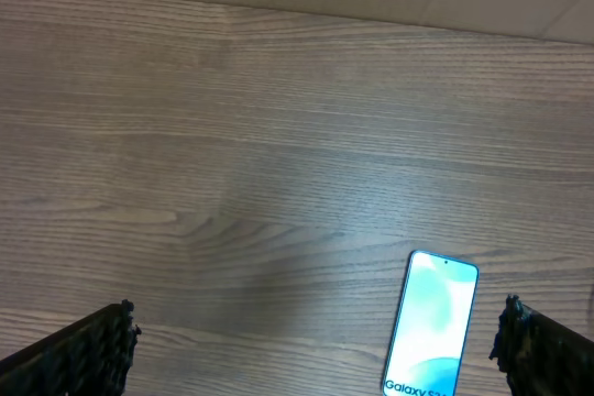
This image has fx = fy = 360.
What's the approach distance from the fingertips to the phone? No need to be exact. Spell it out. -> Twenty-one centimetres.
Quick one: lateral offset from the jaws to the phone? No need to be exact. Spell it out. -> Right thirteen centimetres.
